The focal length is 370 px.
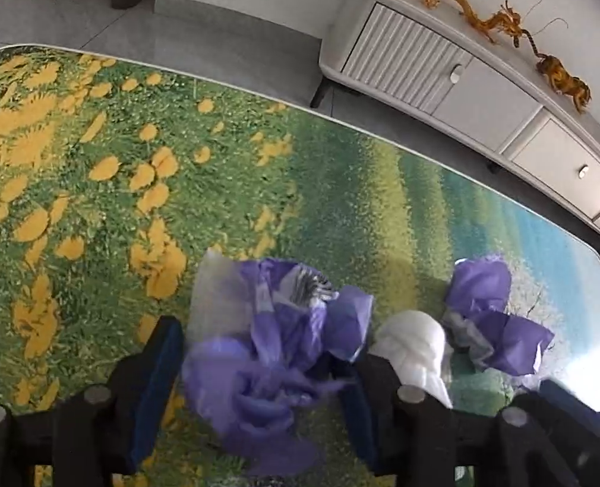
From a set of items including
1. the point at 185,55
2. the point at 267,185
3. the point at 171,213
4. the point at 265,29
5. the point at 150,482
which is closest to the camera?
the point at 150,482

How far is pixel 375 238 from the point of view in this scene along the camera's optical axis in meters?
0.180

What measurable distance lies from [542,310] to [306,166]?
0.185 m

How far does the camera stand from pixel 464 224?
214 mm

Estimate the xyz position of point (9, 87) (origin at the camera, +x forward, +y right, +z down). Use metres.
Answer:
(0.148, -0.167, -0.092)

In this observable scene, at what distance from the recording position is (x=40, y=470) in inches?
3.17

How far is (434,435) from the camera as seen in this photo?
0.066 metres

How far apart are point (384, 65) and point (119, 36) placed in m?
0.812

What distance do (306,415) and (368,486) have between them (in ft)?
0.133

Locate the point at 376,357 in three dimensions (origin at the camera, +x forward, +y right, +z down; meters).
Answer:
(0.100, 0.022, 0.033)

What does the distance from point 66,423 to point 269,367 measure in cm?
5.6

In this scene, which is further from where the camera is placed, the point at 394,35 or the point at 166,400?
the point at 394,35

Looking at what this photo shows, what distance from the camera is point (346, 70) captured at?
2.877 ft

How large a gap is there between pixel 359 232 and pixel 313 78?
105.5 cm

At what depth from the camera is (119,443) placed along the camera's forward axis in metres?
0.062

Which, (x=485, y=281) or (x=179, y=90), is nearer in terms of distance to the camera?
(x=485, y=281)

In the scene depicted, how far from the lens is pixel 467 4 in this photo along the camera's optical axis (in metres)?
0.812

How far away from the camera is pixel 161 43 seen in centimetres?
95.3

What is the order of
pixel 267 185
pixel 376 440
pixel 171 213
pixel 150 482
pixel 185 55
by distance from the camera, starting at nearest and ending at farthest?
pixel 376 440
pixel 150 482
pixel 171 213
pixel 267 185
pixel 185 55

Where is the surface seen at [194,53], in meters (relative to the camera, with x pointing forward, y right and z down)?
(0.970, -0.309, -0.582)

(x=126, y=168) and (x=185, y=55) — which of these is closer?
(x=126, y=168)

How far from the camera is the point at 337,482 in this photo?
0.379ft

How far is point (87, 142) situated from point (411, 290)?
0.174m
